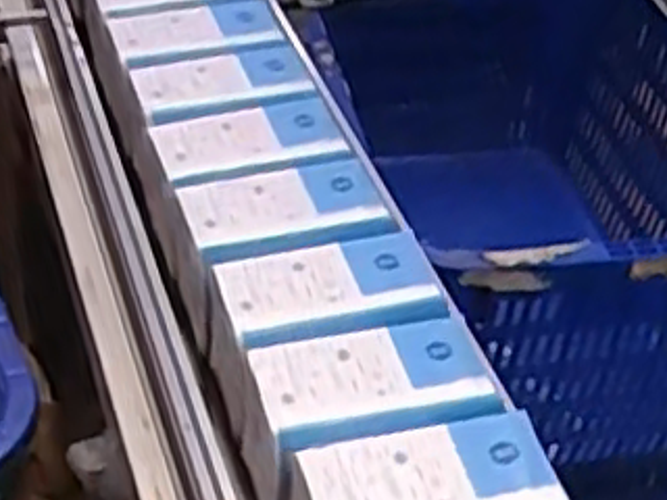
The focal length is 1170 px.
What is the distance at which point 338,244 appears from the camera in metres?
0.674

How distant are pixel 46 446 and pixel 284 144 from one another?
0.451 meters

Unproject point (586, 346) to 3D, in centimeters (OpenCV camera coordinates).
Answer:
(24.8, 9.4, 113.5)

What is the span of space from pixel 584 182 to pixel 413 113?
0.285 m

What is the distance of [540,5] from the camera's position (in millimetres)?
1666

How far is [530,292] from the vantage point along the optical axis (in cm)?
104.1

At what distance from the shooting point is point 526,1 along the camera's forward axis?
166.1cm

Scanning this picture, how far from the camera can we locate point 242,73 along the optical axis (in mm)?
808

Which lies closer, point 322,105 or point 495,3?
point 322,105

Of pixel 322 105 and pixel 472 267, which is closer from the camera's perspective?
pixel 322 105

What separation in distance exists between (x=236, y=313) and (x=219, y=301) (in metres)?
0.034

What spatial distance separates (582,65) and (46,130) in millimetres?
1069

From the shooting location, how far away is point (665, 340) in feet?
3.769

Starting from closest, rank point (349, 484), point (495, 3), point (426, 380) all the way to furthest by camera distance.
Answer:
point (349, 484)
point (426, 380)
point (495, 3)

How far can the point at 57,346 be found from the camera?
3.618 feet

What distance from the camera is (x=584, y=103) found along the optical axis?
1.778 m

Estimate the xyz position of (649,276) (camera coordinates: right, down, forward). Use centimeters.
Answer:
(28.6, 2.3, 105.0)

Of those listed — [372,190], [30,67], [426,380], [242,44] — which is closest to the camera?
[426,380]

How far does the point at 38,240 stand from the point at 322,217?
0.513 meters

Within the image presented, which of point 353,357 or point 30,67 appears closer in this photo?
point 353,357

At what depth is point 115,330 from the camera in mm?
744

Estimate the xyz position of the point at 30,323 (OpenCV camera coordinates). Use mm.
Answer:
(-315, 77, 1230)

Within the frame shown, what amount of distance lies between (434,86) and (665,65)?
34.7 cm
